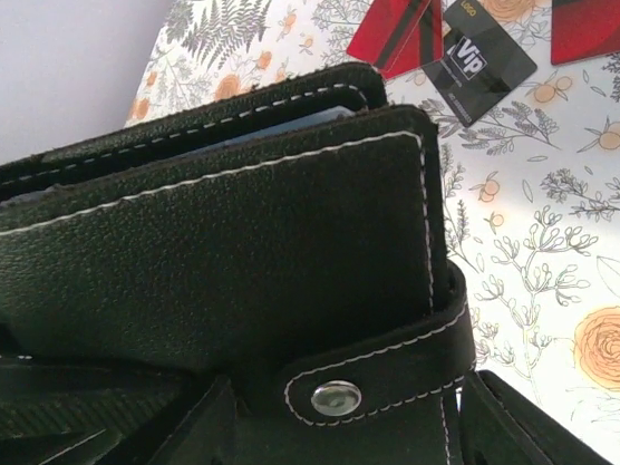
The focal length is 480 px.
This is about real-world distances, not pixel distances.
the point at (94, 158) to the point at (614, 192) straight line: 9.4 inches
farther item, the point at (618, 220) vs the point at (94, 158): The point at (618, 220)
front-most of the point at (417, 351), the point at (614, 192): The point at (417, 351)
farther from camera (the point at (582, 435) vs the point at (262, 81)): The point at (262, 81)
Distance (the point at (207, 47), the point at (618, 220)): 17.7 inches
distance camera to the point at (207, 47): 20.9 inches
